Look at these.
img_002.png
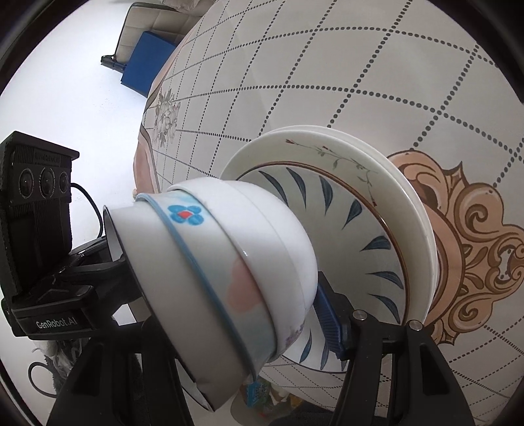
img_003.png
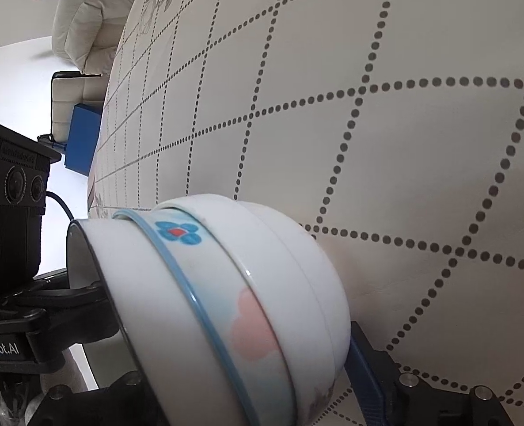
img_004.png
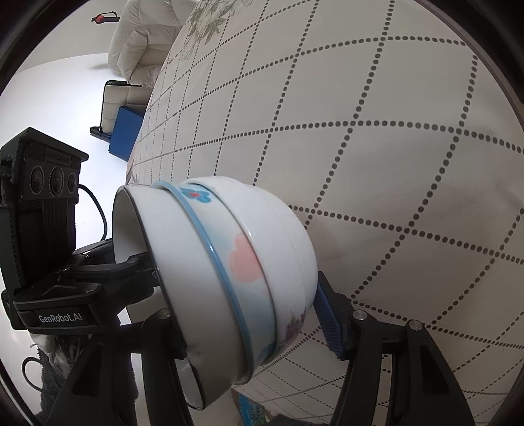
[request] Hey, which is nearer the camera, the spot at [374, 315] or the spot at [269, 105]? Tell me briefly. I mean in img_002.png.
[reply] The spot at [374, 315] sits closer.
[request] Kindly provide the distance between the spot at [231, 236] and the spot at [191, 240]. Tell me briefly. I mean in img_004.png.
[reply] approx 15 mm
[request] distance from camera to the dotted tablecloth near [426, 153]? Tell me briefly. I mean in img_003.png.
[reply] 78 mm, roughly.
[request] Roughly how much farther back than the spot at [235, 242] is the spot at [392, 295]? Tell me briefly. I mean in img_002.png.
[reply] The spot at [392, 295] is farther by 25 mm.
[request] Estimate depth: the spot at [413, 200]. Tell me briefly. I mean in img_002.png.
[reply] 73 mm, roughly.
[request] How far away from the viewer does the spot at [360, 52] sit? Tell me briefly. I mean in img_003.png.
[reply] It's roughly 87 mm from the lens.
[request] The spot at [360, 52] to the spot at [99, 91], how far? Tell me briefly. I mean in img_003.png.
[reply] My estimate is 1148 mm.
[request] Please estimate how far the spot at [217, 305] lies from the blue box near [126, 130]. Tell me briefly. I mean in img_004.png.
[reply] Somewhere around 1192 mm.
